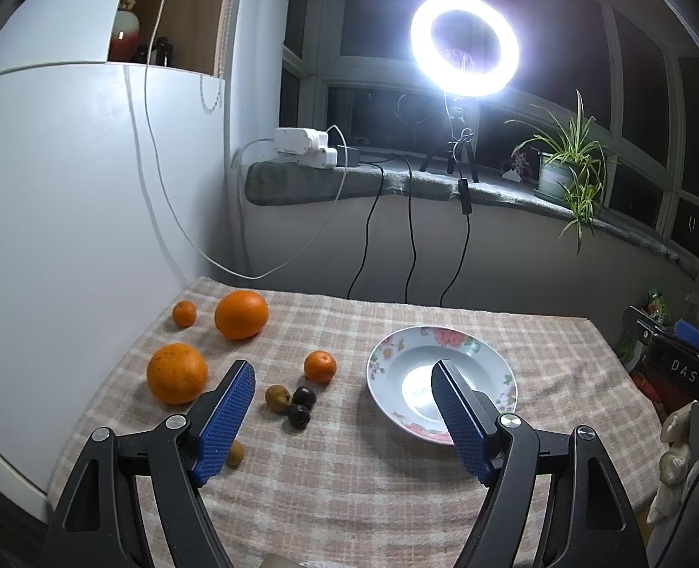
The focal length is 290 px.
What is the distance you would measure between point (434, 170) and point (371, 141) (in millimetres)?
741

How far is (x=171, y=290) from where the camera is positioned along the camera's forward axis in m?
0.418

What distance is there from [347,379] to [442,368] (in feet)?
0.786

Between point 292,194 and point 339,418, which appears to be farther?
point 292,194

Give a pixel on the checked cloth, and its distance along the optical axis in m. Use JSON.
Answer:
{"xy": [349, 481], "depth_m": 0.210}

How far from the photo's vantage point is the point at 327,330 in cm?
40.1

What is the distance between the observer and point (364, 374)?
1.094ft

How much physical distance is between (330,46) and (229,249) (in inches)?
40.85

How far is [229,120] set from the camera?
48.6 cm

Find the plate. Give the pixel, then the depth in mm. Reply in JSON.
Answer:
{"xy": [382, 351], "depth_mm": 329}

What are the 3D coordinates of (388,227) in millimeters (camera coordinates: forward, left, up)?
(552, -76, 111)

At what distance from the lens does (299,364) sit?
34.0 cm

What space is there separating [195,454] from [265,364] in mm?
285

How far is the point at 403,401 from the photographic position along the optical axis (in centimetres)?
29.0

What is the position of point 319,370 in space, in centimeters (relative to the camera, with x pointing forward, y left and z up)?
(30.4, 3.3, -9.5)

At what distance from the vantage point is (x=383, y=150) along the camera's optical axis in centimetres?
119.0

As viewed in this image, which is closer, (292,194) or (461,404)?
(461,404)

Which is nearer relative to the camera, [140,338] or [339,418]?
[339,418]

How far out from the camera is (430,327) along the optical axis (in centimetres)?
36.6
